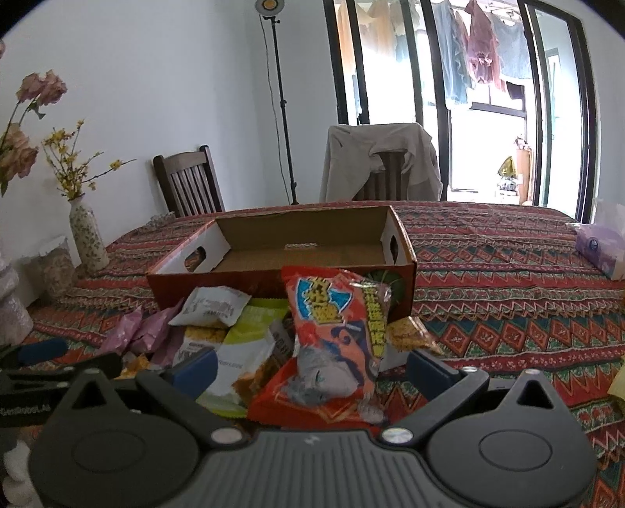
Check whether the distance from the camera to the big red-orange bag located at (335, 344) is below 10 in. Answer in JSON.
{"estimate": true}
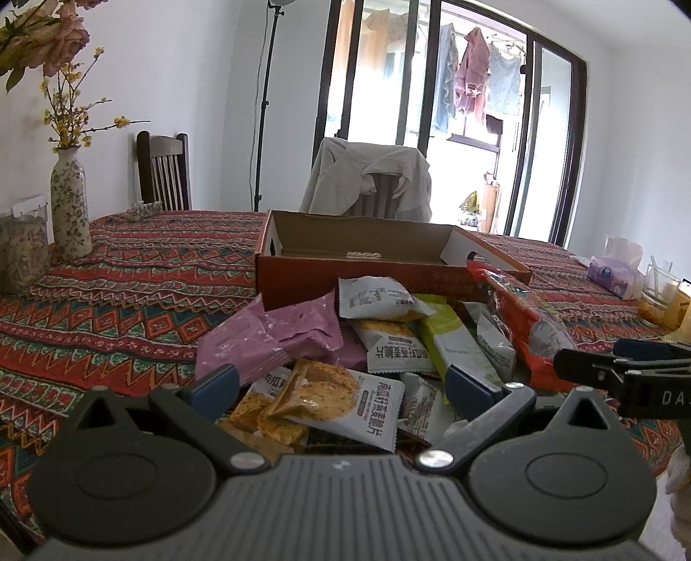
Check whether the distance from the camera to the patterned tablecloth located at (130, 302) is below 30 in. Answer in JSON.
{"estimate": true}
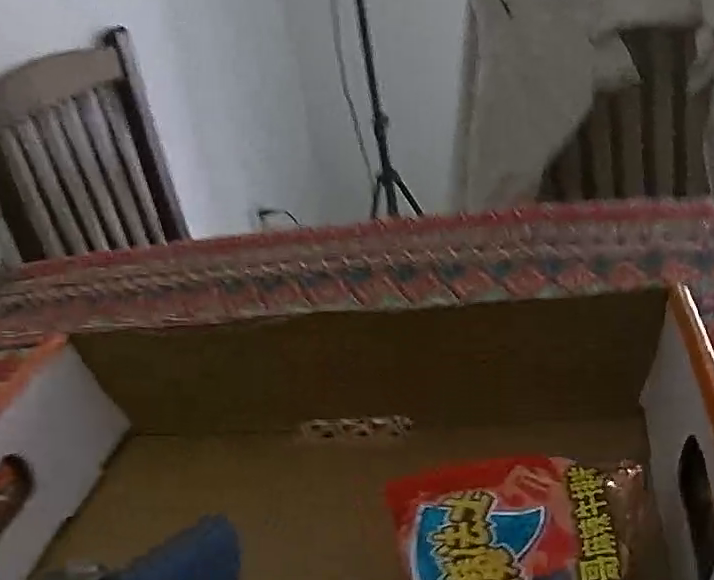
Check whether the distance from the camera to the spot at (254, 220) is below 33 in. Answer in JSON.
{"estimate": false}
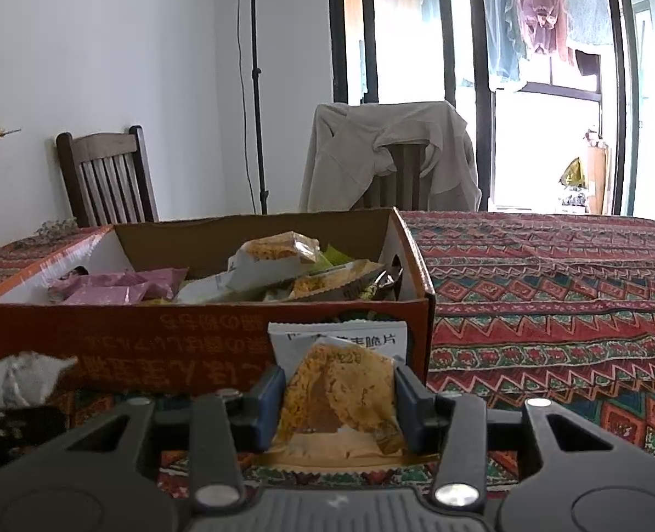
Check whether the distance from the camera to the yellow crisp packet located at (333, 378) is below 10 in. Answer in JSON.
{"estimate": true}
